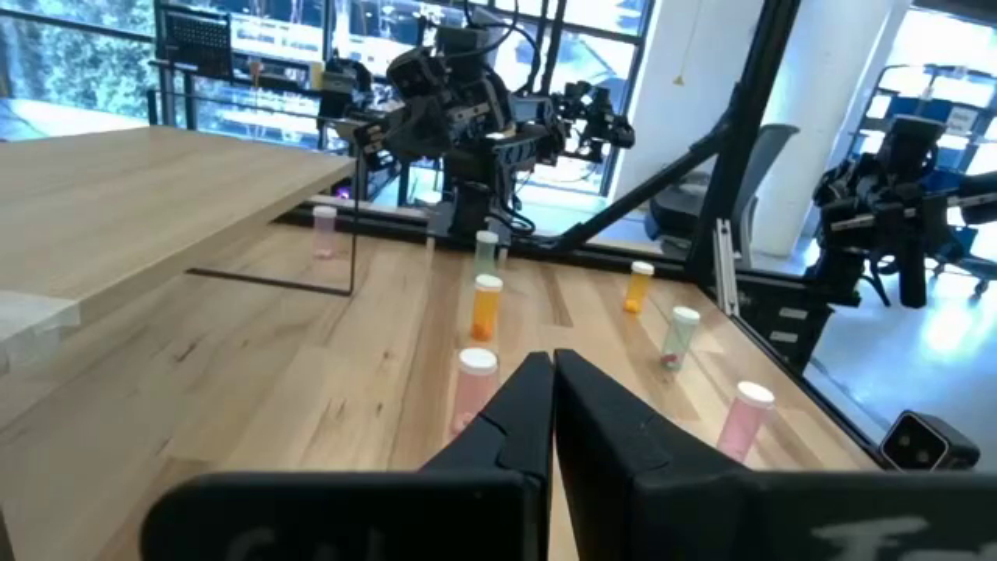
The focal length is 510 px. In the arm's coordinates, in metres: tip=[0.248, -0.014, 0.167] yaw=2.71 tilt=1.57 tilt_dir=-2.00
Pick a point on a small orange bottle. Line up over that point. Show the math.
Small orange bottle: pixel (486, 282)
Where the gripper would land: below the picture
Gap right in the picture ~ -0.011 m
Gap up in the picture ~ 0.365 m
Picture right, in the arm's axes = (cos(yaw), sin(yaw)) = (cos(2.71), sin(2.71)) = (-0.908, 0.418)
Picture up, in the arm's axes = (-sin(yaw), cos(yaw)) = (-0.418, -0.908)
Move = gap right * picture right + gap up * picture up = -0.011 * (-0.908, 0.418) + 0.365 * (-0.418, -0.908) = (-0.143, -0.336) m
Target = tip + move = (0.248, -0.014) + (-0.143, -0.336) = (0.105, -0.350) m
Distance to move = sqrt((-0.143)**2 + (-0.336)**2) = 0.365 m
Lined up to begin with (within 0.02 m)? 0.365 >= 0.02, so no
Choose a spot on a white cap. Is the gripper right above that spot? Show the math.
White cap: pixel (479, 360)
Where the gripper would land: below the picture
Gap right in the picture ~ -0.009 m
Gap up in the picture ~ 0.213 m
Picture right, in the arm's axes = (cos(yaw), sin(yaw)) = (cos(2.71), sin(2.71)) = (-0.908, 0.418)
Picture up, in the arm's axes = (-sin(yaw), cos(yaw)) = (-0.418, -0.908)
Move = gap right * picture right + gap up * picture up = -0.009 * (-0.908, 0.418) + 0.213 * (-0.418, -0.908) = (-0.081, -0.197) m
Target = tip + move = (0.248, -0.014) + (-0.081, -0.197) = (0.167, -0.211) m
Distance to move = sqrt((-0.081)**2 + (-0.197)**2) = 0.213 m
Lined up (within 0.02 m)? 0.213 >= 0.02, so no
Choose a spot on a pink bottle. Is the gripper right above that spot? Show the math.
Pink bottle: pixel (753, 404)
Where the gripper would land: below the picture
Gap right in the picture ~ 0.195 m
Gap up in the picture ~ 0.221 m
Picture right, in the arm's axes = (cos(yaw), sin(yaw)) = (cos(2.71), sin(2.71)) = (-0.908, 0.418)
Picture up, in the arm's axes = (-sin(yaw), cos(yaw)) = (-0.418, -0.908)
Move = gap right * picture right + gap up * picture up = 0.195 * (-0.908, 0.418) + 0.221 * (-0.418, -0.908) = (-0.269, -0.119) m
Target = tip + move = (0.248, -0.014) + (-0.269, -0.119) = (-0.021, -0.133) m
Distance to move = sqrt((-0.269)**2 + (-0.119)**2) = 0.294 m
Lined up (within 0.02 m)? 0.294 >= 0.02, so no
